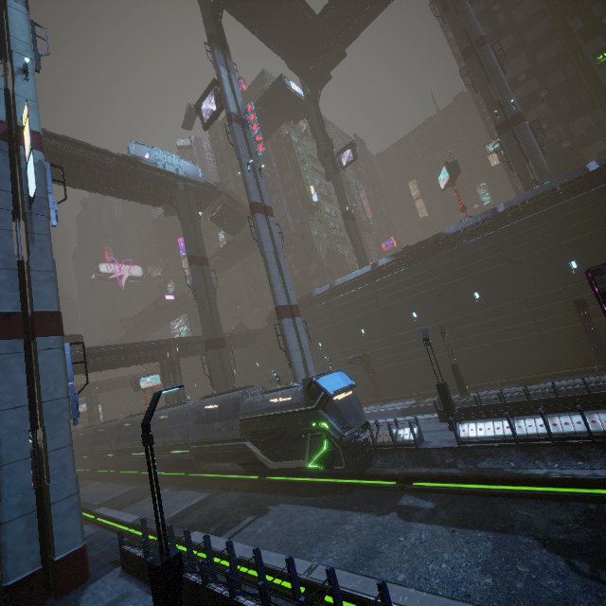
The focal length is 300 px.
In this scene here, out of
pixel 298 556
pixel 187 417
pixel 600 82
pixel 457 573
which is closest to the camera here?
pixel 457 573

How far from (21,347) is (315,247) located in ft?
142

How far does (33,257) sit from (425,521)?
18.7m

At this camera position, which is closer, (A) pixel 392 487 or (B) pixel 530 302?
(A) pixel 392 487

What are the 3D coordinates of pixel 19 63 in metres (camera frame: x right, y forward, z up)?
(-14.01, 14.97, 11.81)

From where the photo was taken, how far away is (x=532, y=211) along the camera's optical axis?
24.0 m

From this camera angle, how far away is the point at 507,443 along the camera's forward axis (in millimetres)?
12797

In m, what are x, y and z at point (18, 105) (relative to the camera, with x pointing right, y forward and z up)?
(-13.40, 14.27, 9.30)

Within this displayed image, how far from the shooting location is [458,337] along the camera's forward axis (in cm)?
2720

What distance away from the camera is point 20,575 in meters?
9.78

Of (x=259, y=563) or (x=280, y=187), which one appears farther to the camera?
(x=280, y=187)

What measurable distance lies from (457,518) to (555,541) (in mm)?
2834

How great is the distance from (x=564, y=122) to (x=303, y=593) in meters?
42.3

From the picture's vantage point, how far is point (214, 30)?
95.3 feet

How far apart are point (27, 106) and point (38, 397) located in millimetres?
12424

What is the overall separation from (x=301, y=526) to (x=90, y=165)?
35.0m

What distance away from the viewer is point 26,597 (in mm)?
9695

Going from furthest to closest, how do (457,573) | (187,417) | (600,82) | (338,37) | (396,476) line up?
(338,37) → (600,82) → (187,417) → (396,476) → (457,573)

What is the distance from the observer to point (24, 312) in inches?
486

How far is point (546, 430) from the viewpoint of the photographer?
39.0 ft

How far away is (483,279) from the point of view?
2588 centimetres

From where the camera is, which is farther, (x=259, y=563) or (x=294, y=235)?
(x=294, y=235)

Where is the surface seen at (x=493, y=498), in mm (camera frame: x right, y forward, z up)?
(7045, 11188, -7219)
